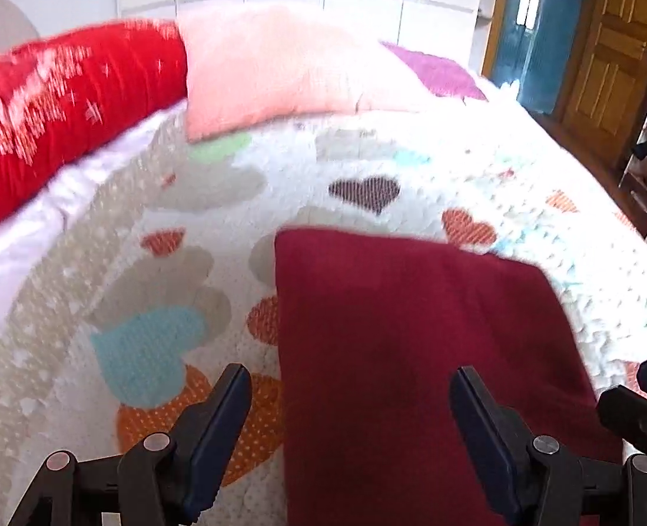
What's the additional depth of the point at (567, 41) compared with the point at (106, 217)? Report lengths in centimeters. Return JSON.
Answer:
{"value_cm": 184.2}
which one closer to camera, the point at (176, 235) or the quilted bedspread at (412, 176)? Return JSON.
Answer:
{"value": "point at (176, 235)"}
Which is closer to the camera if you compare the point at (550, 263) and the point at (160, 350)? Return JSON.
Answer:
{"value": "point at (160, 350)"}
